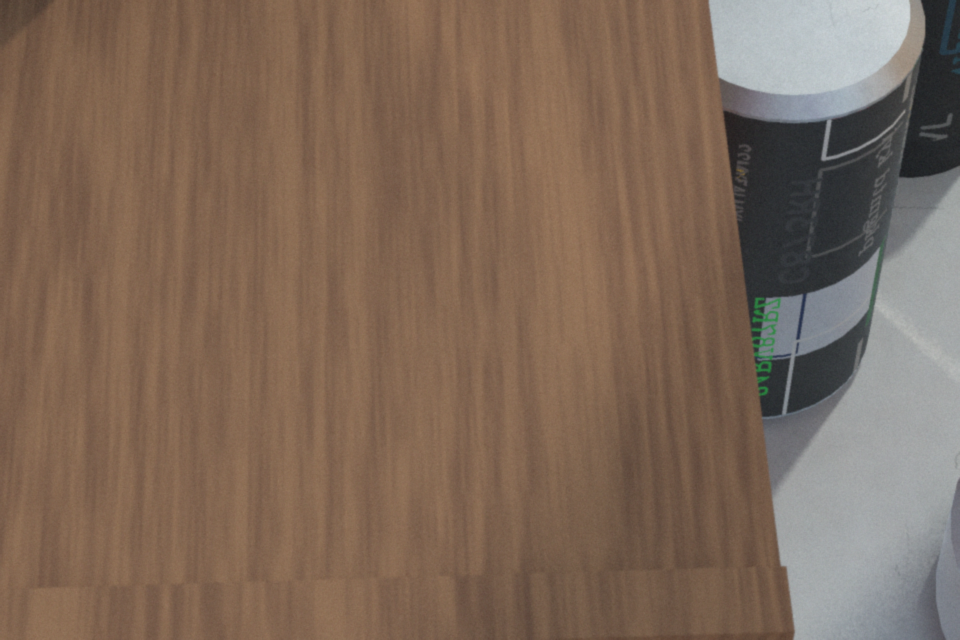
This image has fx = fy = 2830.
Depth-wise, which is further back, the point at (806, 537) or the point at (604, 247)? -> point at (806, 537)
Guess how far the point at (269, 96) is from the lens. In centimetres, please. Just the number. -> 34.0
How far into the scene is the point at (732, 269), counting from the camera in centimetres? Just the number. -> 32.4
